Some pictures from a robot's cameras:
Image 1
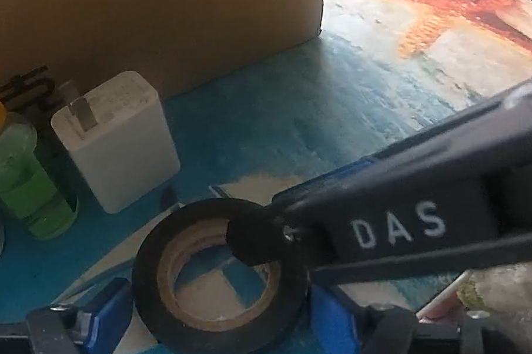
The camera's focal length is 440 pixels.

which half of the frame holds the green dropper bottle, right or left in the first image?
Left.
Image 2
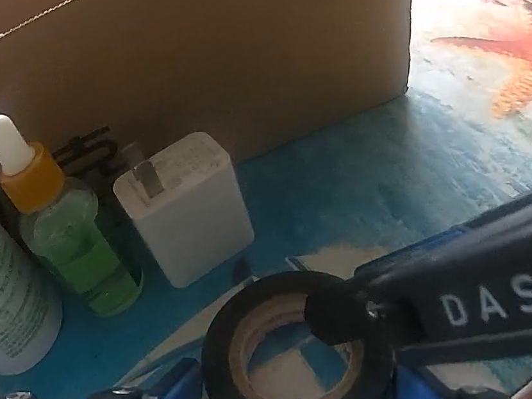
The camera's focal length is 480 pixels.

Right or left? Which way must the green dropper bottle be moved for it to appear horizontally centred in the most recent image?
Right.
